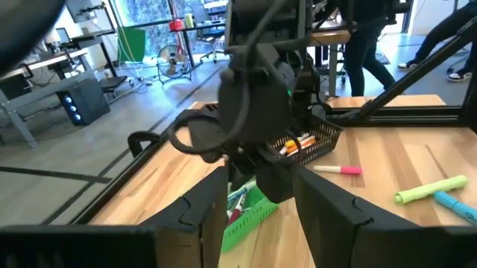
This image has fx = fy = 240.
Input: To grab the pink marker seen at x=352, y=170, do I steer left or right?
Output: Right
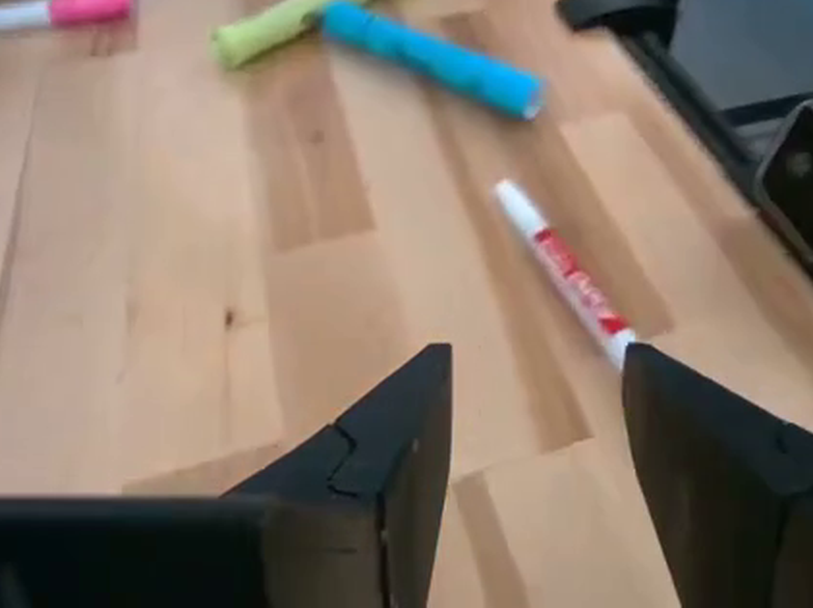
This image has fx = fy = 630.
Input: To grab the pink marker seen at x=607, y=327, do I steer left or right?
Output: Right
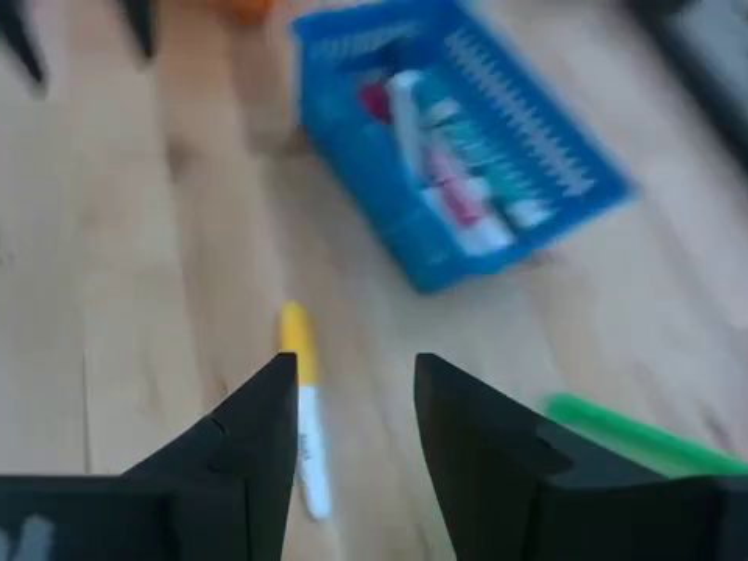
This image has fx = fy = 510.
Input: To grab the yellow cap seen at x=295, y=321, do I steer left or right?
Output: Left
